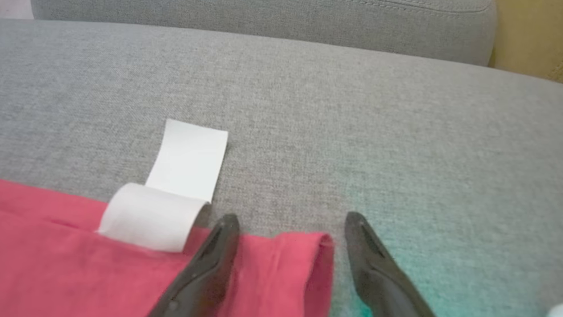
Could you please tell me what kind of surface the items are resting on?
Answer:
Grey woven fabric, like a sofa seat
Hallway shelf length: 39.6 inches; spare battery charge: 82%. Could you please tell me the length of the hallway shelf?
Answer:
39.6 inches
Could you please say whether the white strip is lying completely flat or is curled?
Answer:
The white strip is curled over at its lower end.
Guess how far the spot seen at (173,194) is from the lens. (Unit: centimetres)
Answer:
10.0 cm
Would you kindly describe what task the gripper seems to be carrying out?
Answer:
The gripper seems to be grasping or moving a piece of cloth.
